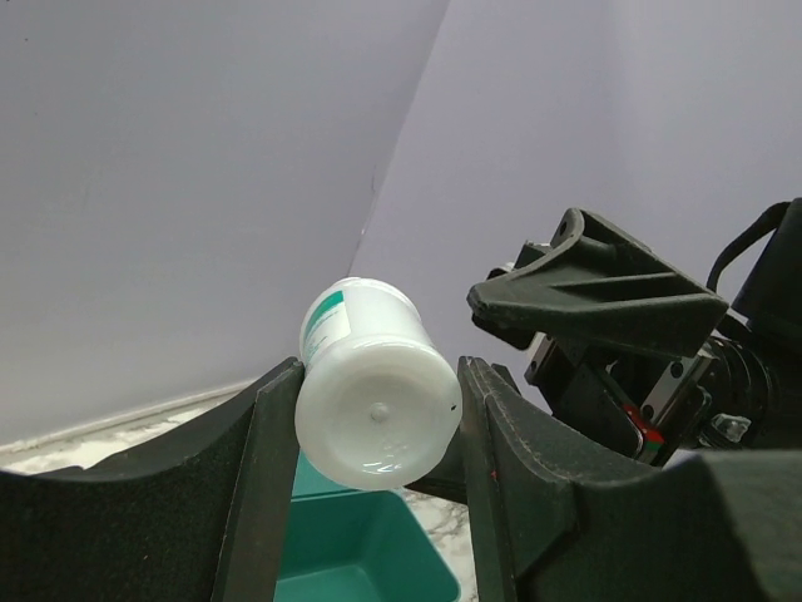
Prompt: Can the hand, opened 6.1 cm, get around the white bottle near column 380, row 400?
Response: Yep

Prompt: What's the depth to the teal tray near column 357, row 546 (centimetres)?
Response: 62.0 cm

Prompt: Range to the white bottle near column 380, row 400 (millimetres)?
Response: 126 mm

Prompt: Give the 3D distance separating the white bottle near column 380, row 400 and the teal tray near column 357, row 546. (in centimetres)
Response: 57.0 cm

